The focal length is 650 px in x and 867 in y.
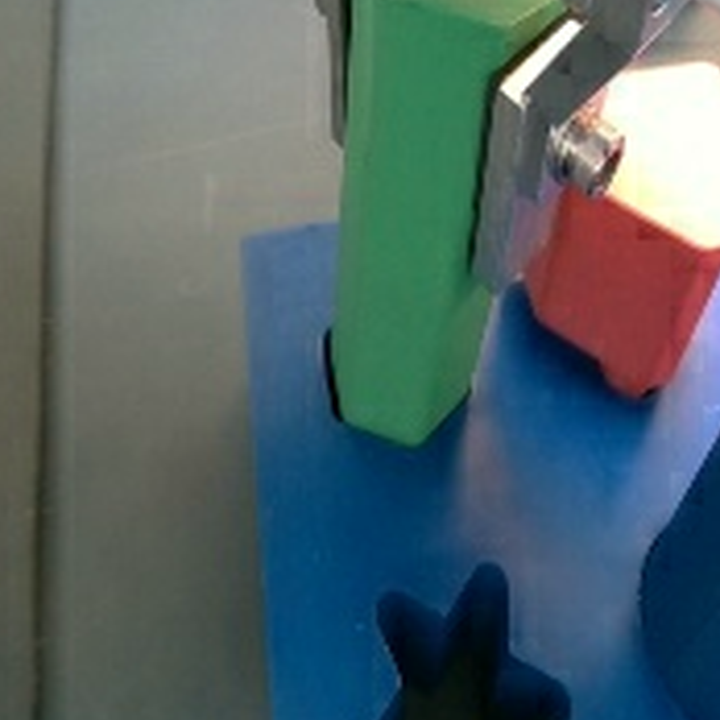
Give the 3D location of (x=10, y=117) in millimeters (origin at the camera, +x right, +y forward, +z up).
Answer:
(-155, 289, 81)

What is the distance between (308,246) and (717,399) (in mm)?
127

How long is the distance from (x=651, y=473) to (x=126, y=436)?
17.5 centimetres

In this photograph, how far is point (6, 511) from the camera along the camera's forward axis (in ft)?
0.68

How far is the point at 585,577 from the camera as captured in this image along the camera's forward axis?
0.16 m

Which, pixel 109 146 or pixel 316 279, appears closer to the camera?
pixel 316 279

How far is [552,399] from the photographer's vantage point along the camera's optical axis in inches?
7.14

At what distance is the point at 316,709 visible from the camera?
14.8cm

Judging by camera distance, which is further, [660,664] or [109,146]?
[109,146]

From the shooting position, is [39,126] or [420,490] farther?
[39,126]

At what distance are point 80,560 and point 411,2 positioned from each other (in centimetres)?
17.6

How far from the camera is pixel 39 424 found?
0.23m

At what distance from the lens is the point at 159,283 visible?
0.27 m

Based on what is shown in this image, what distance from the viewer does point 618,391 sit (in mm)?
181

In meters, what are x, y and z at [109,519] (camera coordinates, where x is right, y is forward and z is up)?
(-0.084, 0.224, -0.040)

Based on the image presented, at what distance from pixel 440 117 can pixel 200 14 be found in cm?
28.7

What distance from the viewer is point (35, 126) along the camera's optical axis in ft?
0.98
